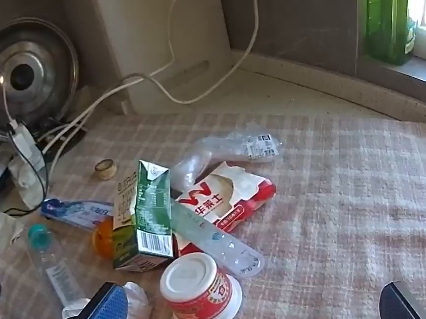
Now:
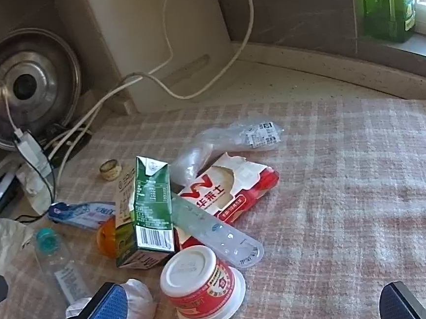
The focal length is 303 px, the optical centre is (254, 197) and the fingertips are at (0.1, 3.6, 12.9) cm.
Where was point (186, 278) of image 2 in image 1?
[187, 284]
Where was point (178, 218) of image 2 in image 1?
[177, 224]
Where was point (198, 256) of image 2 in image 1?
[198, 263]
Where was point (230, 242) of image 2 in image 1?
[231, 251]
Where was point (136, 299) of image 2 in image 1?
[134, 302]
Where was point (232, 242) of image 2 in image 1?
[233, 252]
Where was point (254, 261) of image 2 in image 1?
[255, 271]
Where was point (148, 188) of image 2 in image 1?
[149, 193]
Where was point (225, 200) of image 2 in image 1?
[224, 209]
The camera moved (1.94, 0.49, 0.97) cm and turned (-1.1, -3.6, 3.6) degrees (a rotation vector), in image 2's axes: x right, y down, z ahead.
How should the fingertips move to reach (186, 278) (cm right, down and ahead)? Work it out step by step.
In image 1: (187, 284)
Lens distortion: small
Corrected for the turn = (187, 284) rotated by (1.1, 3.6, -3.6) degrees = (212, 280)
Parallax in x = 212 - 186 = 26 px
Pixels from centre = 212 - 254 = -42 px
Depth = (focal length * move right - pixels from centre * move ahead) / parallax = (303 * 1.94 - (-42) * 0.97) / 26 = (587.82 - (-40.74)) / 26 = 628.56 / 26 = 24.2 cm
Right of the camera ≈ -5.7 cm
Down from the camera ≈ 6.8 cm
From the fingertips = (right, down, depth) - fingertips = (-5.7, 6.8, 24.2) - (0.1, 3.6, 12.9) = (-5.8, 3.2, 11.3) cm
Between the fingers? no
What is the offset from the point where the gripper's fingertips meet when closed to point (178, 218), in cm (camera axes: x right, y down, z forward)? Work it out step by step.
In image 1: (177, 224)
Lens distortion: small
Corrected for the turn = (177, 224) rotated by (1.1, 3.6, -3.6) degrees = (199, 222)
Parallax in x = 199 - 178 = 21 px
Pixels from centre = 199 - 254 = -55 px
Depth = (focal length * move right - pixels from centre * move ahead) / parallax = (303 * 1.94 - (-55) * 0.97) / 21 = (587.82 - (-53.35)) / 21 = 641.17 / 21 = 30.5 cm
Right of the camera ≈ -7.9 cm
Down from the camera ≈ 2.2 cm
From the fingertips = (right, down, depth) - fingertips = (-7.9, 2.2, 30.5) - (0.1, 3.6, 12.9) = (-8.0, -1.4, 17.6) cm
Between the fingers? no
